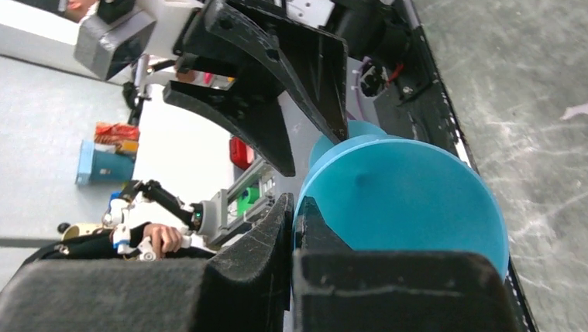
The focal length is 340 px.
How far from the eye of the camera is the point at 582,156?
31.1 centimetres

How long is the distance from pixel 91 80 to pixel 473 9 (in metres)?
3.29

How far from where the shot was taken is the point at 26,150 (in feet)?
8.41

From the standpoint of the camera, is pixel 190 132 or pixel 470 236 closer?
pixel 470 236

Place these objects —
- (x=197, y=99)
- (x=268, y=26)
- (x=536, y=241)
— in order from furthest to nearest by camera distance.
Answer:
(x=536, y=241), (x=197, y=99), (x=268, y=26)

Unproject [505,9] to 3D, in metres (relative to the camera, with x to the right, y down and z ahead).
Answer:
(0.268, -0.198, 0.404)

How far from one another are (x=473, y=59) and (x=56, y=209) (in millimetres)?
2868

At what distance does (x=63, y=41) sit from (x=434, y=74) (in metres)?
3.14

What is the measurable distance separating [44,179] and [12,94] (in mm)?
749

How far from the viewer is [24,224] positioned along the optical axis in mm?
2383

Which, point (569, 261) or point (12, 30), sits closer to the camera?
point (569, 261)

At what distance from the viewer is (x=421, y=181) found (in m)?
0.15

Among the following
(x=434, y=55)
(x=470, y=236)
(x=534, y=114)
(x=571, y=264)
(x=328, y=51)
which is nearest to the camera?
(x=470, y=236)

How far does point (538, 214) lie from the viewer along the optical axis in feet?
1.10

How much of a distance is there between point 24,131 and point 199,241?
232.0cm

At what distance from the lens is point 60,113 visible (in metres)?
2.77

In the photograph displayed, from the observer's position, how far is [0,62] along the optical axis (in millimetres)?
2734

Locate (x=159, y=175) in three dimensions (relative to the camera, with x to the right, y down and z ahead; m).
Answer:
(-1.036, 0.071, 2.661)

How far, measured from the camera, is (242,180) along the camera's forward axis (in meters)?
0.97

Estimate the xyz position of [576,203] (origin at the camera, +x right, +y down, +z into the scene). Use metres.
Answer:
(0.275, 0.036, 0.309)

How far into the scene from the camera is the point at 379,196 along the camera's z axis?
167mm

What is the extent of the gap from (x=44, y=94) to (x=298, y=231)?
3396mm
